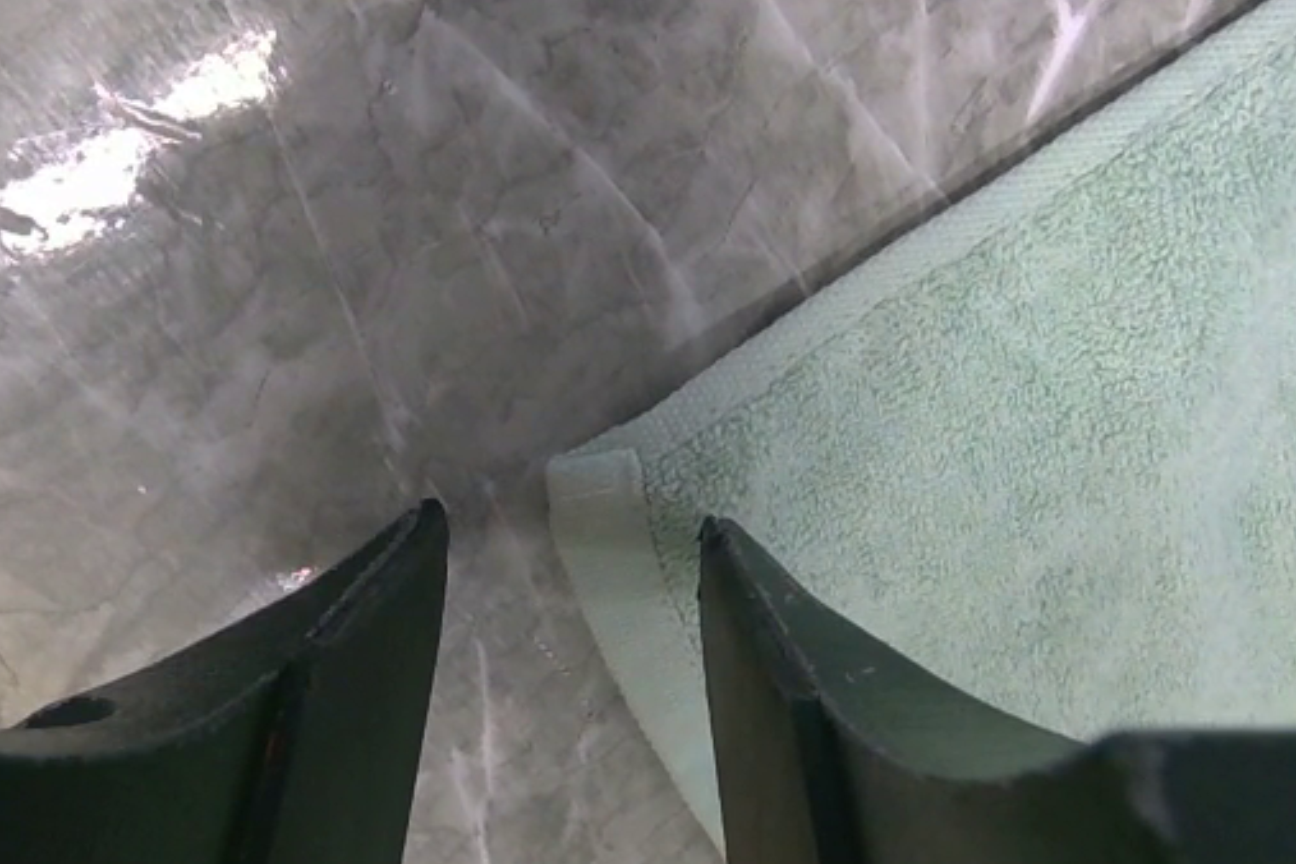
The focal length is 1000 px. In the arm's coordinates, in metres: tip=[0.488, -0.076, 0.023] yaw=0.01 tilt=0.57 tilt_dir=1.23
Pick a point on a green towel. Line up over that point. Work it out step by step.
Green towel: pixel (1092, 448)
Spot straight below the gripper: (562, 515)
Error right in the picture ~ 0.094 m
Error up in the picture ~ 0.004 m
Picture right, in the arm's axes = (cos(yaw), sin(yaw)) = (cos(0.01), sin(0.01)) = (1.000, 0.010)
Picture up, in the arm's axes = (-sin(yaw), cos(yaw)) = (-0.010, 1.000)
Move = error right * picture right + error up * picture up = 0.094 * (1.000, 0.010) + 0.004 * (-0.010, 1.000) = (0.094, 0.005) m
Target = tip + move = (0.488, -0.076) + (0.094, 0.005) = (0.582, -0.071) m
Distance to move = sqrt(0.094**2 + 0.005**2) = 0.094 m
Lined up before moving (within 0.02 m)? 0.094 >= 0.02, so no
